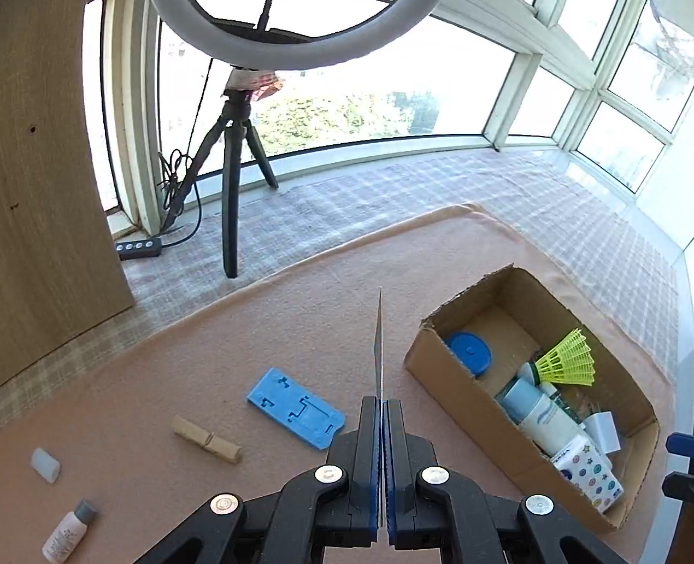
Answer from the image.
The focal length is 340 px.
Input: I wonder if the point at (263, 202) is further away from the camera than the pink mat @ (270, 317).
A. No
B. Yes
Output: B. Yes
Input: Work out how far the point at (580, 239) is from the camera's viewpoint.
A. 585 millimetres
B. 936 millimetres
C. 1498 millimetres
Output: A. 585 millimetres
Input: From where this photo was taken, how far away is the point at (586, 121)?
A. 1103 millimetres
B. 556 millimetres
Output: A. 1103 millimetres
Input: If you measured from the camera, would the point at (569, 228) or the point at (634, 362) be closer?
A. the point at (569, 228)
B. the point at (634, 362)
Output: B. the point at (634, 362)
